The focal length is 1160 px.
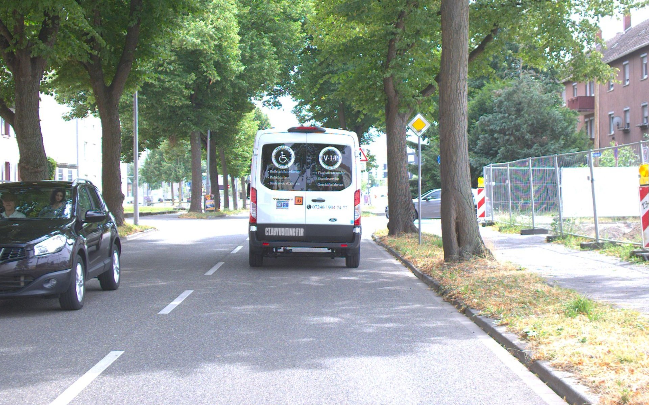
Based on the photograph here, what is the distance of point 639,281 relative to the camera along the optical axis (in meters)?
16.0

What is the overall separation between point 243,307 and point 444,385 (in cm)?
588

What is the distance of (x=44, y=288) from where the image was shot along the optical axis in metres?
13.7

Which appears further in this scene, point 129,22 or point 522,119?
point 522,119

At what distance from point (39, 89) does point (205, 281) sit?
919cm

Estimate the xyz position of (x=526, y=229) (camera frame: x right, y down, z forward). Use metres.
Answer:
(5.67, 0.86, 32.21)

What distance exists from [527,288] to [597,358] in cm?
649

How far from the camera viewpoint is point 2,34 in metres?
26.6

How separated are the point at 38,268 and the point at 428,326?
4.68m

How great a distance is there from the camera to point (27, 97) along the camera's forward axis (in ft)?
88.6

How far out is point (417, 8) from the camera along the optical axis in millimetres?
28204

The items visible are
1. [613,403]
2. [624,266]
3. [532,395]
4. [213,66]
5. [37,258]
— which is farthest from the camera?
[213,66]

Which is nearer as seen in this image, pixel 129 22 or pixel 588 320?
pixel 588 320

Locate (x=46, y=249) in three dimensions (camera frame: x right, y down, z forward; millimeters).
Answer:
(-3296, 608, 13844)

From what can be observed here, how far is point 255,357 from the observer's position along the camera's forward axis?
1019 cm

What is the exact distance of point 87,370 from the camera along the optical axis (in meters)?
9.26

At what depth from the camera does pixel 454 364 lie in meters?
9.86

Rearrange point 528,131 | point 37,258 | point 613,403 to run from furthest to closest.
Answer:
point 528,131, point 37,258, point 613,403

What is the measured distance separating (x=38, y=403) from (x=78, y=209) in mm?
8194

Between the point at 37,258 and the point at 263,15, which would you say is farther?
the point at 263,15

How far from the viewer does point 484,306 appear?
526 inches

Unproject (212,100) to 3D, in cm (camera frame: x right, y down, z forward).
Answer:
(-571, -506, 6034)

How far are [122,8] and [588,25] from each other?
48.4 ft
